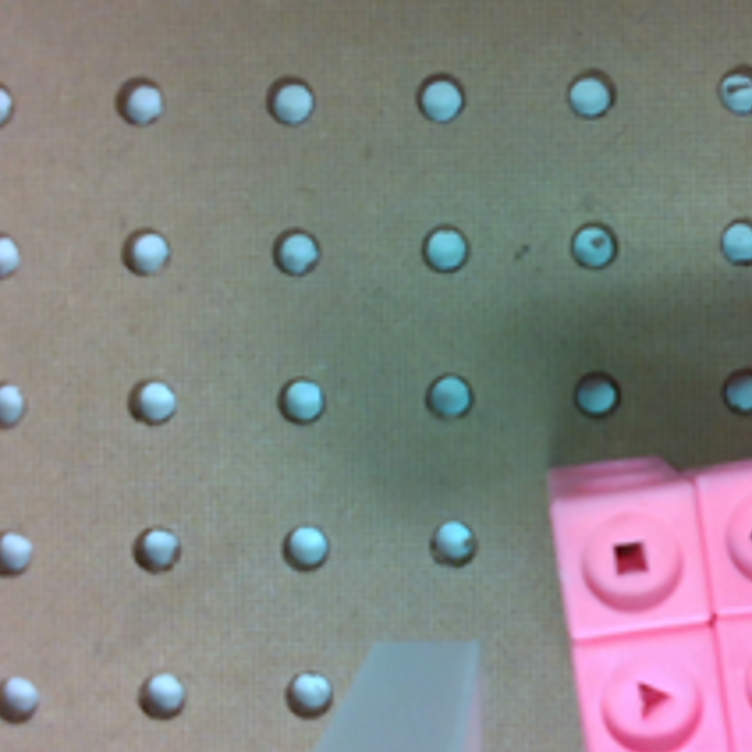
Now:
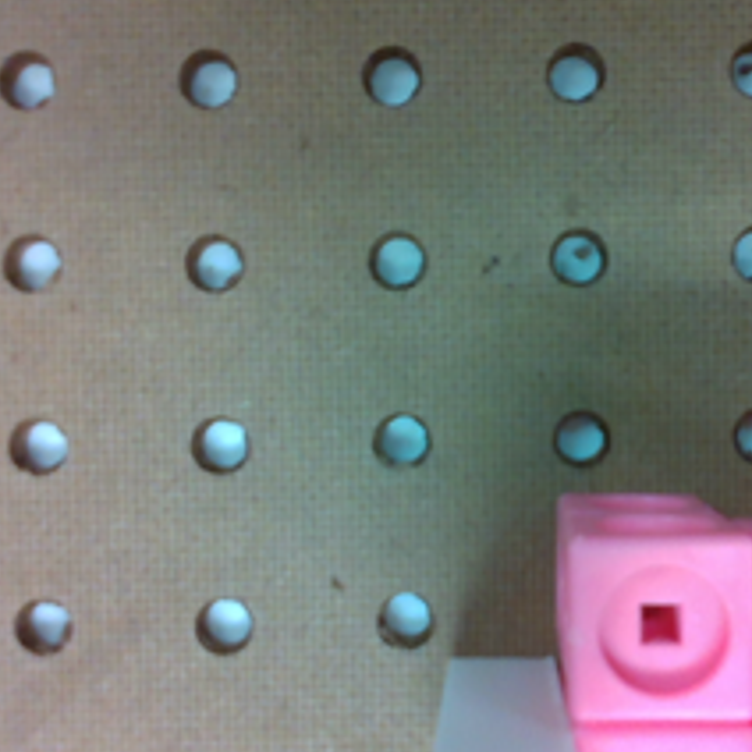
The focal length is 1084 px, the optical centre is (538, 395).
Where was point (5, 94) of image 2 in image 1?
[121, 112]
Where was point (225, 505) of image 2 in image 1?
[305, 450]
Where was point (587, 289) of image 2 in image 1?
[601, 271]
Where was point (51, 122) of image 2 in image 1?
[160, 136]
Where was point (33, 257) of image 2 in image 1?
[146, 247]
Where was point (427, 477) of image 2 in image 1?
[470, 426]
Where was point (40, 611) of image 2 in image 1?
[154, 537]
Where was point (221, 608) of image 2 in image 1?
[302, 534]
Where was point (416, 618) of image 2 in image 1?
[462, 542]
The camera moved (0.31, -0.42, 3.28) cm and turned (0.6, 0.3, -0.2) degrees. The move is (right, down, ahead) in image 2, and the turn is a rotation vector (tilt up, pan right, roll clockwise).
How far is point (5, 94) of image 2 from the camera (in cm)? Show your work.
Same point in image 1: (121, 112)
Lens distortion: small
Without the rotation = (121, 112) rotated by (-0.6, -0.3, 0.2) degrees = (117, 122)
Disparity in x = 117 - 5 = 112 px
Pixels from centre = 117 - 538 = -421 px
Depth = (focal length * move right - pixels from centre * move ahead) / disparity = (1084 * 0.31 - (-421) * 3.28) / 112 = (336.04 - (-1380.88)) / 112 = 1716.92 / 112 = 15.3 cm
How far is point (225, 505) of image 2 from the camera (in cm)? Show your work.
Same point in image 1: (305, 450)
Lens distortion: small
Without the rotation = (305, 450) rotated by (-0.6, -0.3, 0.2) degrees = (299, 461)
Disparity in x = 299 - 225 = 74 px
Pixels from centre = 299 - 538 = -239 px
Depth = (focal length * move right - pixels from centre * move ahead) / disparity = (1084 * 0.31 - (-239) * 3.28) / 74 = (336.04 - (-783.92)) / 74 = 1119.96 / 74 = 15.1 cm
